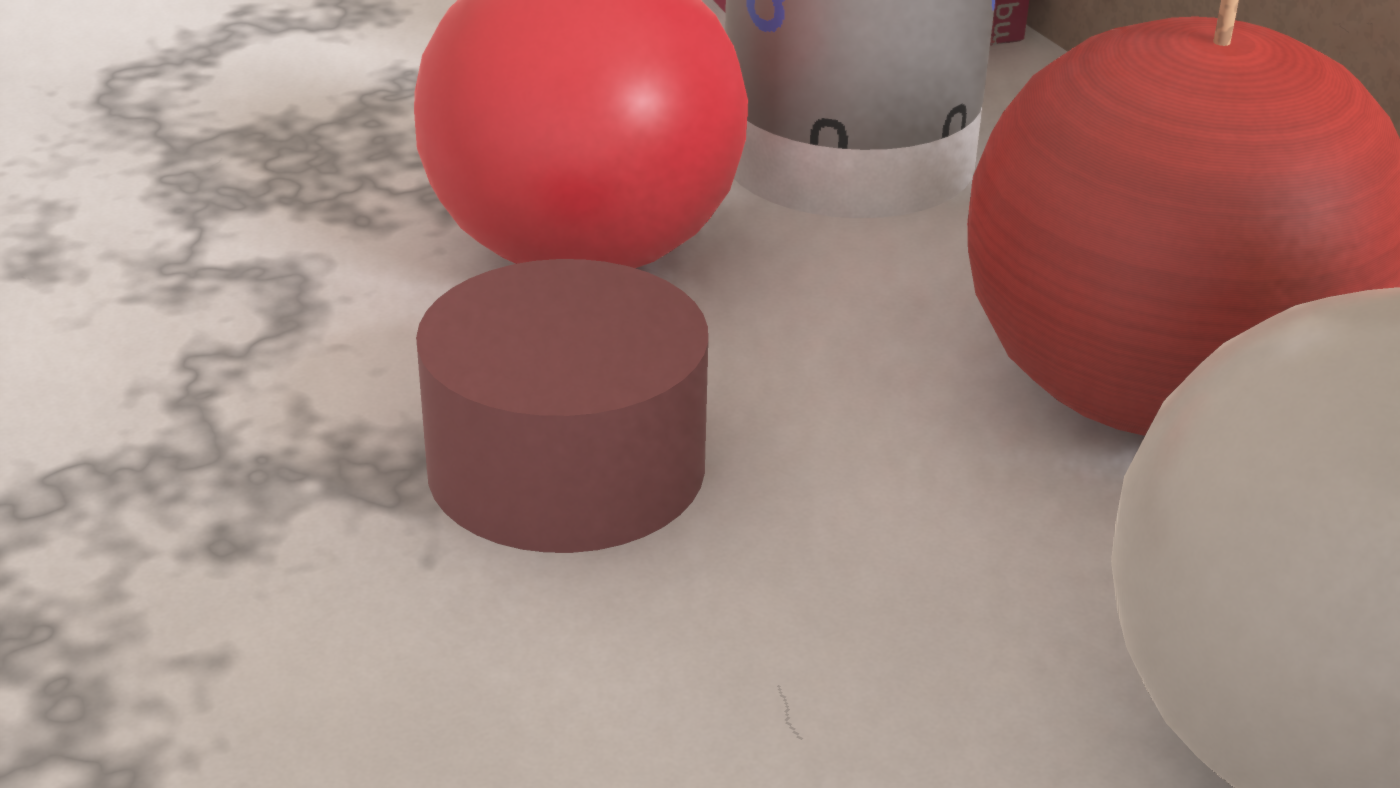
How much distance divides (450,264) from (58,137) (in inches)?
3.96

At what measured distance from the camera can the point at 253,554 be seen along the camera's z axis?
270 mm

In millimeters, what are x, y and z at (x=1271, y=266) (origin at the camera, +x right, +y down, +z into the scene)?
(81, -18, 258)

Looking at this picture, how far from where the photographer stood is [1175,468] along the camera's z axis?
0.689ft

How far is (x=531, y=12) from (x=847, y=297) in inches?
3.05

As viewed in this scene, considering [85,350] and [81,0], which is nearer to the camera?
[85,350]

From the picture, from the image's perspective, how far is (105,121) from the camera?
387mm

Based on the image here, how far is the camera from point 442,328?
0.904ft

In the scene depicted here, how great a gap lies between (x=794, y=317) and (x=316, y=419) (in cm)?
8.7

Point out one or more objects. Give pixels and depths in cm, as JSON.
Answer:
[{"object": "cylinder", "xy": [564, 404], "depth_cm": 26.0}]

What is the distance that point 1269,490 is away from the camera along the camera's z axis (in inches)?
7.78

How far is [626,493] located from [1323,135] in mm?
113

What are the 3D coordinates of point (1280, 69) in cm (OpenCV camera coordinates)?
(8.6, -4.8, 26.8)

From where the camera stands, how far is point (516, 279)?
11.33 inches

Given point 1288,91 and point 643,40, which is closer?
point 1288,91

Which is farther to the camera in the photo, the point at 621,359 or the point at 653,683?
the point at 621,359

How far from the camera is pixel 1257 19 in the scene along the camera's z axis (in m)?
0.367

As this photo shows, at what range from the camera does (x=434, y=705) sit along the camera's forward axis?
244mm
